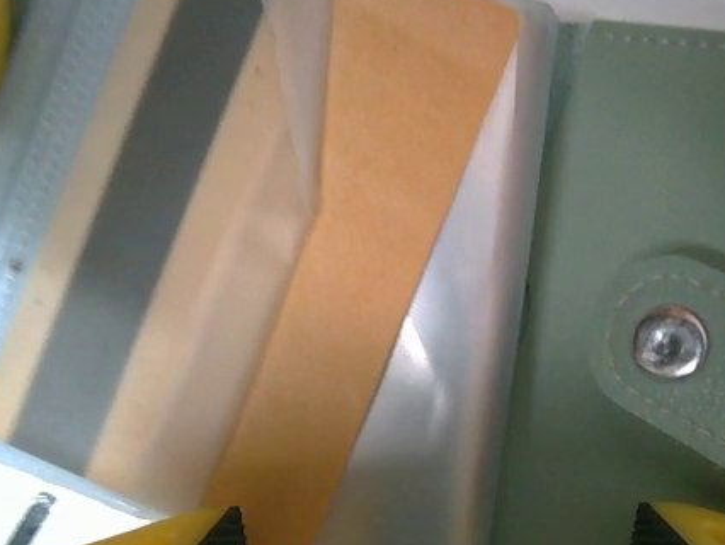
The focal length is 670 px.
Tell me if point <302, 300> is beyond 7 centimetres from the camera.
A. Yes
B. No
A
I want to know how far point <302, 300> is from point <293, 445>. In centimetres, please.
2.1 centimetres.
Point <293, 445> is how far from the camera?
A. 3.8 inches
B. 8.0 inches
A
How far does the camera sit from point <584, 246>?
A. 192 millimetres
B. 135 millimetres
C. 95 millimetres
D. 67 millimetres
C
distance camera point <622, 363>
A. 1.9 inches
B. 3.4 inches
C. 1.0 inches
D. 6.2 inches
B
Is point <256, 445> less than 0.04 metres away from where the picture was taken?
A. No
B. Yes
A
